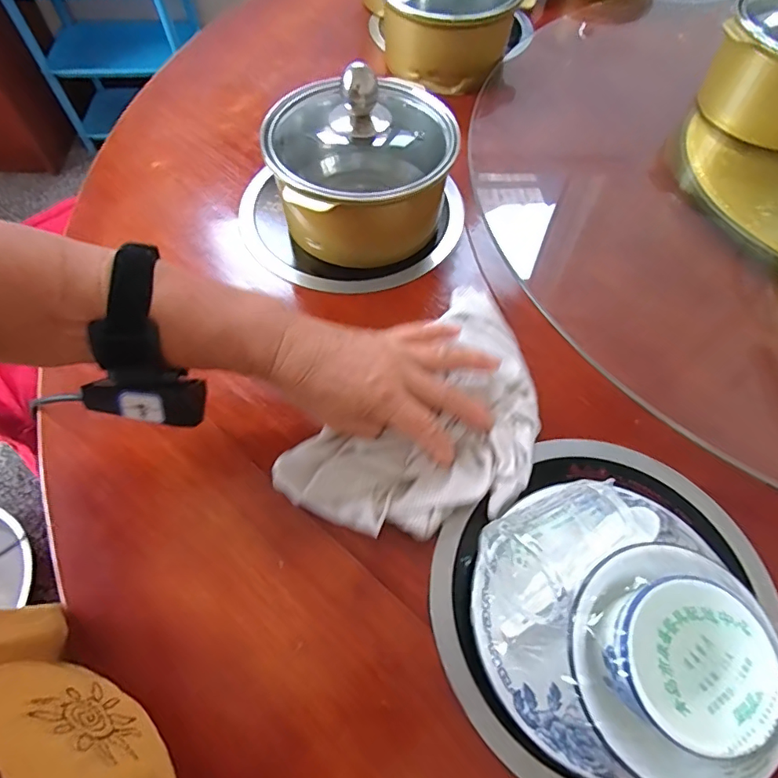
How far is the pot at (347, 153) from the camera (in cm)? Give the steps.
Opposite edges: (359, 61), (359, 270)
Real size: about 18.3 cm
Apparent size = 270 - 61 = 209 px
Focal length: about 490 px
Depth = focal length * real size / apparent size = 490 * 18.3 / 209 = 42.9 cm
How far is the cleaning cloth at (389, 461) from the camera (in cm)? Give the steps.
Opposite edges: (294, 505), (500, 313)
Real size: about 20.5 cm
Apparent size = sqrt((500 - 294)^2 + (505 - 313)^2) = 282 px
Depth = focal length * real size / apparent size = 490 * 20.5 / 282 = 35.6 cm
